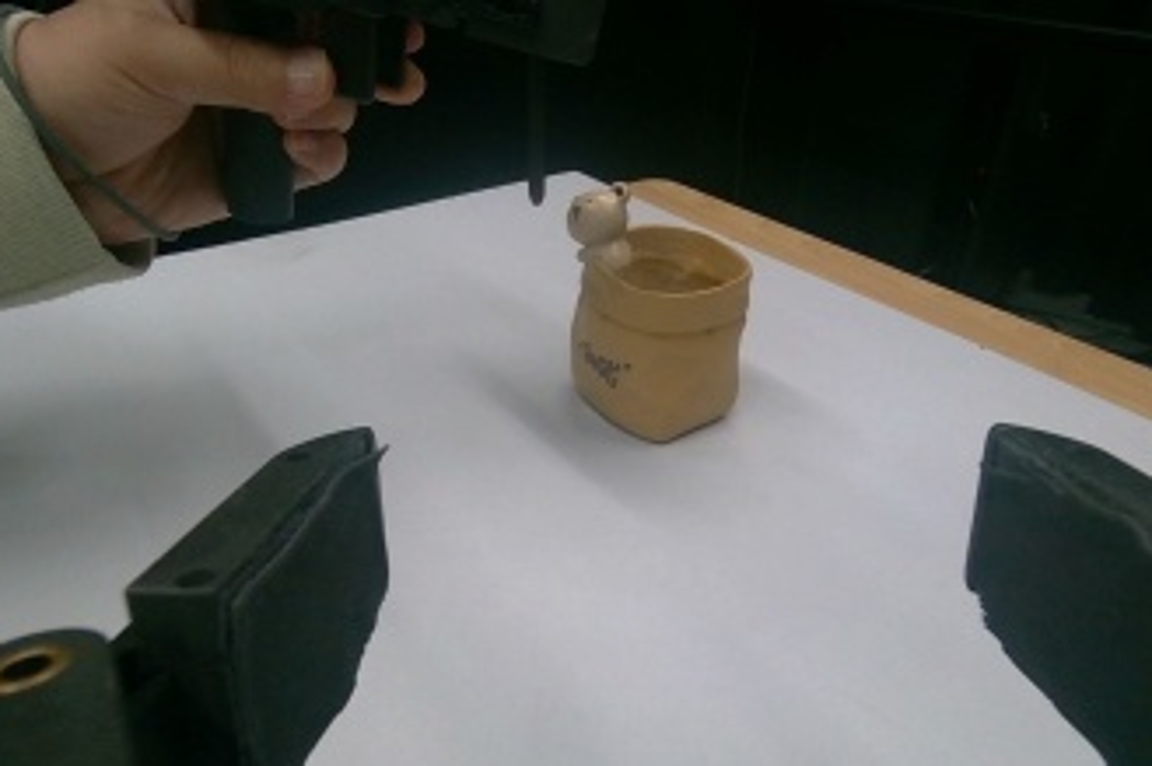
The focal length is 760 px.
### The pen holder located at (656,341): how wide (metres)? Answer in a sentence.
The pen holder located at (656,341) has a width of 0.078 m.

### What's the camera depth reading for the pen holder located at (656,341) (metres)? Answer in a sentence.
Relative to the camera, the pen holder located at (656,341) sits at a depth of 0.322 m.

